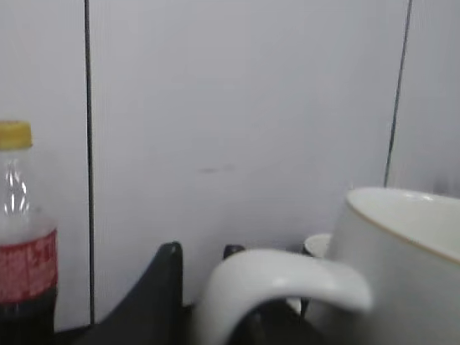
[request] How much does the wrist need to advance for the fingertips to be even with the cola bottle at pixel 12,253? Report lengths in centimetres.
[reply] ~18.1 centimeters
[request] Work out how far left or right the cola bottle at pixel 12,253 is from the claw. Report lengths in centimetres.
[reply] Left: 14.6 centimeters
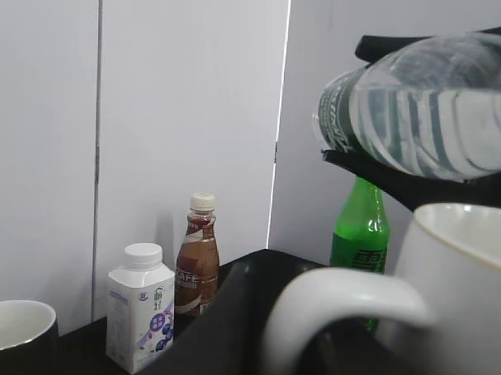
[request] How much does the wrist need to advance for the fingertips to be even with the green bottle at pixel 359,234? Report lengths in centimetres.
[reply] ~29.7 centimeters
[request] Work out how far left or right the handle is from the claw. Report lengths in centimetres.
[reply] Right: 1.4 centimeters
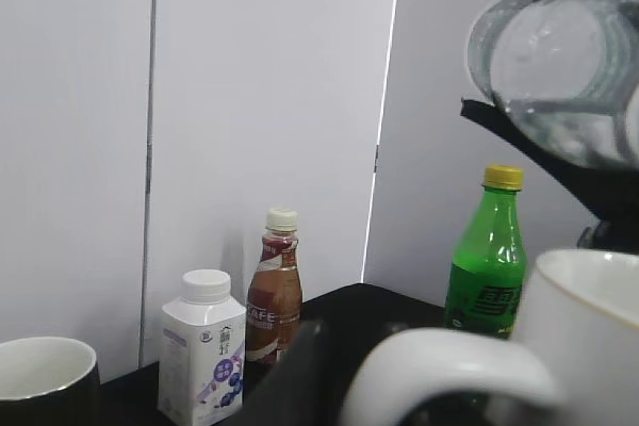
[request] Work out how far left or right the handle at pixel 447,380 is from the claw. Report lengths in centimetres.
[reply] Right: 1.4 centimeters
